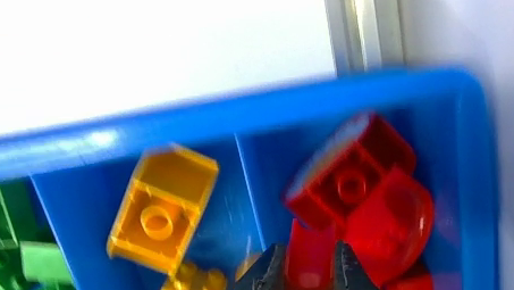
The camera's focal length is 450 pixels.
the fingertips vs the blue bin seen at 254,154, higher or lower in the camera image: Lower
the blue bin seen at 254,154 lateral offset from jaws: Left by 2.6 cm
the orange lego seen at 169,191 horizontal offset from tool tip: Left by 6.4 cm
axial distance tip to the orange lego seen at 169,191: 4.7 cm
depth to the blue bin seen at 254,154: 19.4 cm
